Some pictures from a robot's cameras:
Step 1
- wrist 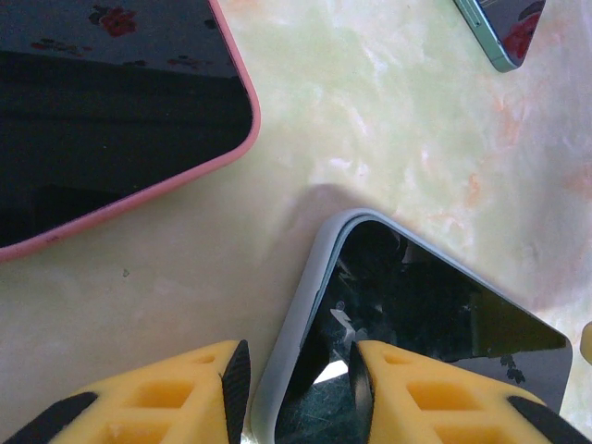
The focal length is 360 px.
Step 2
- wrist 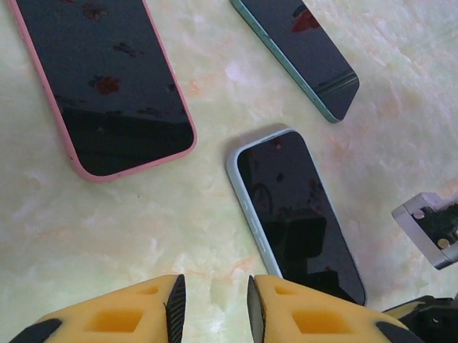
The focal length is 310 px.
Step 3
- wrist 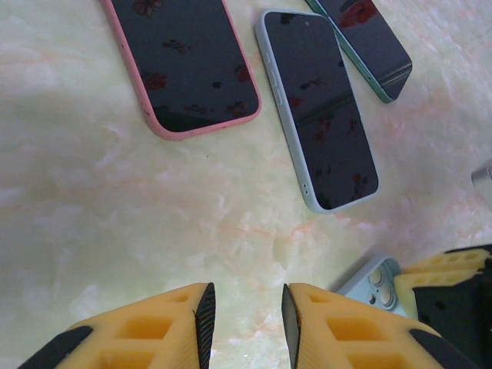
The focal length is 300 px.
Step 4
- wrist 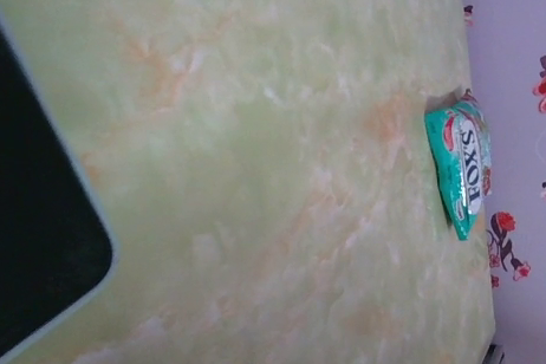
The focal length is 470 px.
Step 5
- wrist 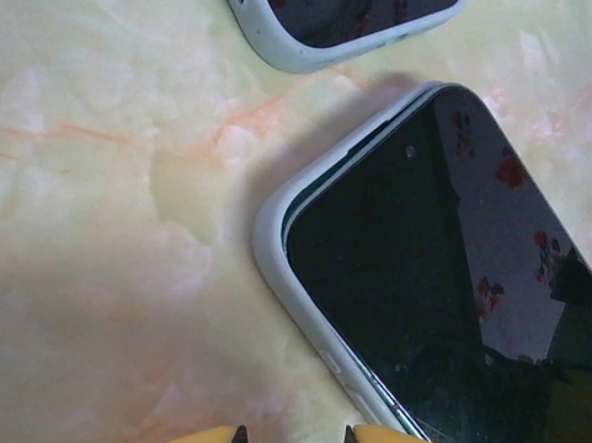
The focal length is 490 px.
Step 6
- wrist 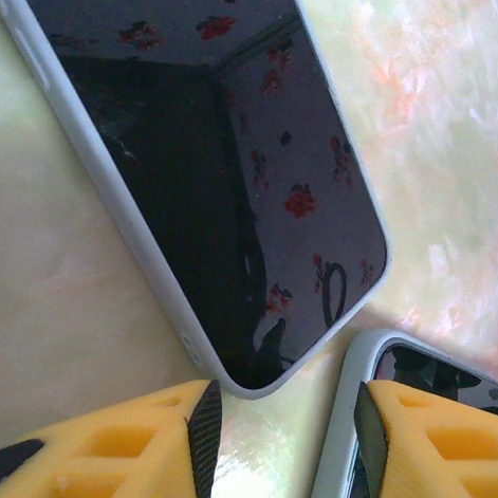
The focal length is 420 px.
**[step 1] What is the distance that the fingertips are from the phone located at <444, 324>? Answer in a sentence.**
The separation between the fingertips and the phone located at <444, 324> measures 6.5cm.

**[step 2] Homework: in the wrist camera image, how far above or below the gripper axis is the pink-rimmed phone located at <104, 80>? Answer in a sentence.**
To bring the jaws onto the pink-rimmed phone located at <104, 80> vertically in the wrist view, the gripper should travel 3.5cm up.

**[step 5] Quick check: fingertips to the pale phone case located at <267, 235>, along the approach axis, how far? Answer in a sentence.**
The approach-axis offset between the TCP and the pale phone case located at <267, 235> is 2.0cm.

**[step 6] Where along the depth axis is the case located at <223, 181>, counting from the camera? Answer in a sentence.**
From the lens, the case located at <223, 181> is about 9.7cm away.

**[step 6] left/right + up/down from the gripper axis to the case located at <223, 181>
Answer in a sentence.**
The lateral and vertical move bringing the gripper in line with the case located at <223, 181> is 1.6cm to the left and 3.8cm up.

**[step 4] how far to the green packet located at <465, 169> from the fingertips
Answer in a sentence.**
Measured at the fingertips, my distance to the green packet located at <465, 169> is 39.5cm.

